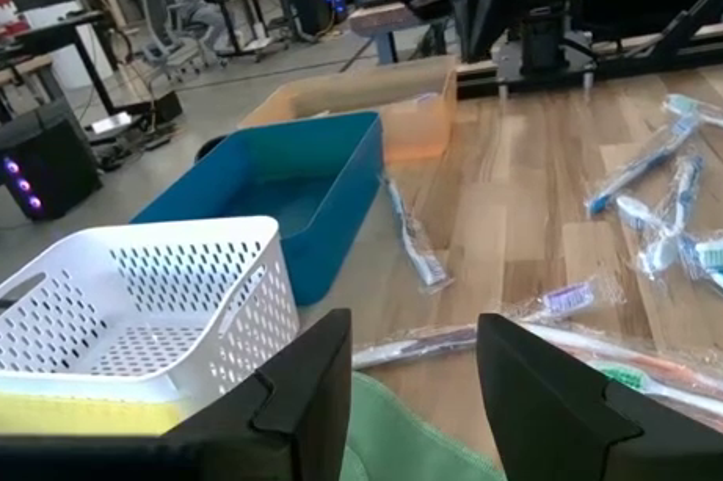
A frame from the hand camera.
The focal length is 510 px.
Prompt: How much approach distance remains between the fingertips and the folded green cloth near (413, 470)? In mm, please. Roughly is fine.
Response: Around 110 mm forward.

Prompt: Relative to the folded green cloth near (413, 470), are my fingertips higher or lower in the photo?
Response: In the photo, the fingertips appear higher than the folded green cloth near (413, 470).

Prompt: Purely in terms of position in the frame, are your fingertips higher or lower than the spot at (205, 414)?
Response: The fingertips are higher in the frame.

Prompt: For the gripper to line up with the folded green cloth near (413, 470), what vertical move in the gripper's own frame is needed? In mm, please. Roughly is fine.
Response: Move 137 mm down.

